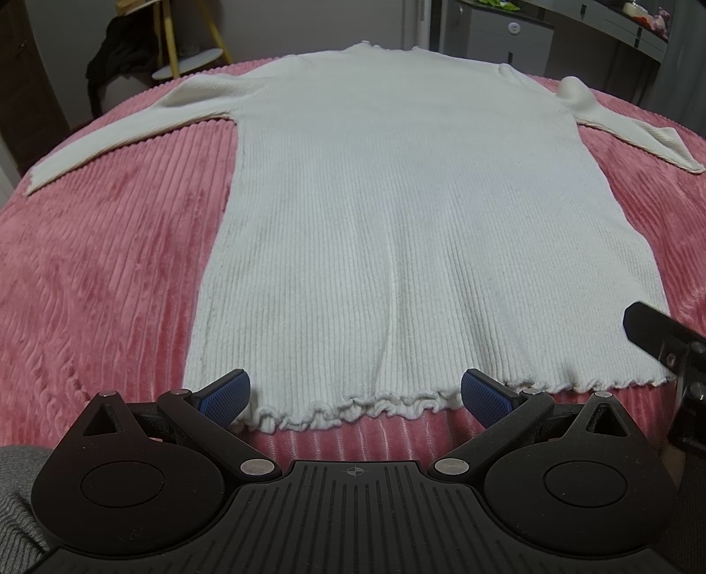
- How far off is the spot at (x=606, y=167) from whoever took this picture? A rough figure will do.
- 11 in
- How far off is the spot at (x=591, y=149) from whoever took this picture? A rough figure will do.
- 11 in
- How far off is the spot at (x=466, y=221) from whoever took this picture? A rough figure will do.
- 9 in
